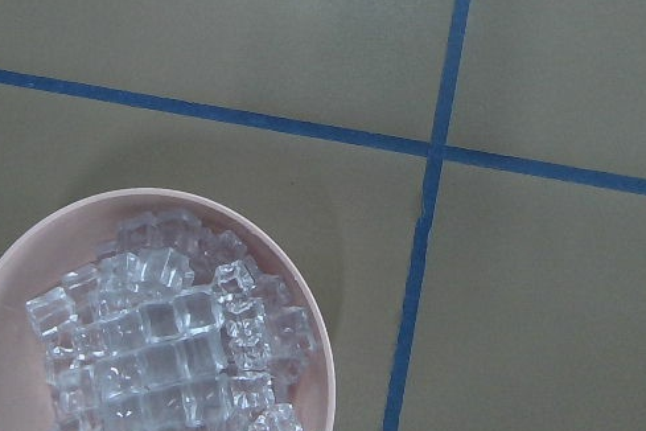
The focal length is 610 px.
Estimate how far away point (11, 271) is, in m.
0.340
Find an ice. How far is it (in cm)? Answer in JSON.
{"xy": [159, 315], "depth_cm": 35.0}
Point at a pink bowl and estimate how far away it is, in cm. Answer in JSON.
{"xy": [3, 405], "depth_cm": 35.2}
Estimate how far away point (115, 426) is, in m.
0.355
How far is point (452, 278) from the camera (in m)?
0.394
